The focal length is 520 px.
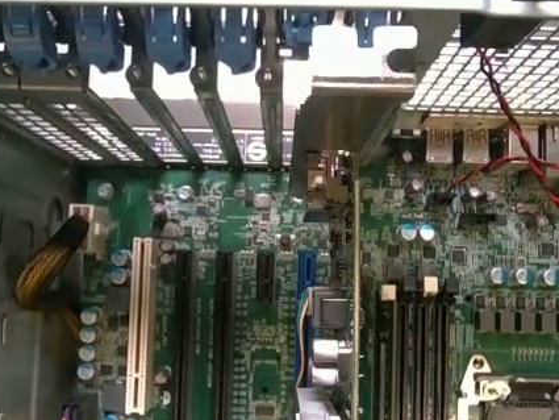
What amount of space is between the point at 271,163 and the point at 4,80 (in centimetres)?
12.8

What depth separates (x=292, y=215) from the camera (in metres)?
0.27

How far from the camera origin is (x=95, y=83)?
0.17 metres

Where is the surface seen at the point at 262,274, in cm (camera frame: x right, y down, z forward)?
(-0.9, 3.2, 25.7)

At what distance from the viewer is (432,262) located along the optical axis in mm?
265

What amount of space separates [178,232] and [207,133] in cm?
7.1

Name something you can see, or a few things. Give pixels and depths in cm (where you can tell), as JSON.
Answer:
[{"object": "motherboard", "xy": [474, 260], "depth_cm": 26.5}, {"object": "silver bracket", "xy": [336, 113]}, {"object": "blue clips", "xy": [97, 38], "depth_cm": 15.3}]

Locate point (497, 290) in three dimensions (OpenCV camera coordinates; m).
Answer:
(0.112, 0.041, 0.263)

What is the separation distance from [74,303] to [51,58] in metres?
0.14

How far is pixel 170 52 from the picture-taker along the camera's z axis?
15.4 centimetres

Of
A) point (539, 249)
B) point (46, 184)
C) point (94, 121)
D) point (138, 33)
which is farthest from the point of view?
point (539, 249)

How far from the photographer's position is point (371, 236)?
0.877ft

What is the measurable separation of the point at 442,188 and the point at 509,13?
0.503ft

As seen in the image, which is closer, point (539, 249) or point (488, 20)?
point (488, 20)

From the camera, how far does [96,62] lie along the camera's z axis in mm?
158

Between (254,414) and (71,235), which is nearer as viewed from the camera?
(71,235)

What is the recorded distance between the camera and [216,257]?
26.2 centimetres

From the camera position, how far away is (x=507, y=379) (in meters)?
0.25
